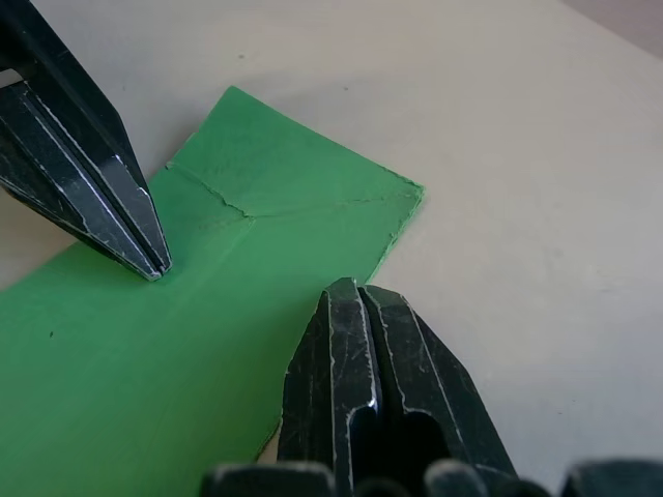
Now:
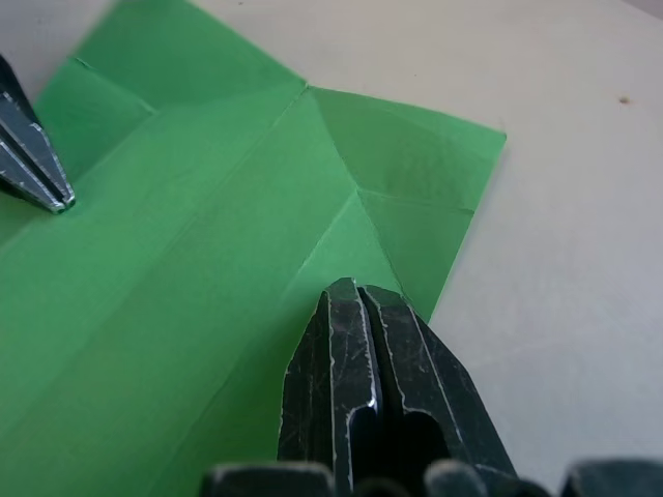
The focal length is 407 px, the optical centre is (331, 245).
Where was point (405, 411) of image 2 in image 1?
on the gripper
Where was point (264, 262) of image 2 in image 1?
hidden
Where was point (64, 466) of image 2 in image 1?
out of view
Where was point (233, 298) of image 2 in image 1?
hidden
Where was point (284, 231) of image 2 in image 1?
hidden
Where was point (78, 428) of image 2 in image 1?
out of view
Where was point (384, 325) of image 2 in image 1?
on the gripper
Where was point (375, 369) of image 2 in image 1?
on the gripper
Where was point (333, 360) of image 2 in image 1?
on the gripper
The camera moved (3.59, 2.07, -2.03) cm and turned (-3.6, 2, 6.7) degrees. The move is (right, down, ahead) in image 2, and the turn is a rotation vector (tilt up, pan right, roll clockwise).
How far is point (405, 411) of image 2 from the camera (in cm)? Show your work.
Same point in image 1: it moves with the camera, so can't triangulate
Depth: about 5.7 cm
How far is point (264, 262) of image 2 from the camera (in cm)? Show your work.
Same point in image 1: hidden, so can't triangulate
Depth: about 10.9 cm
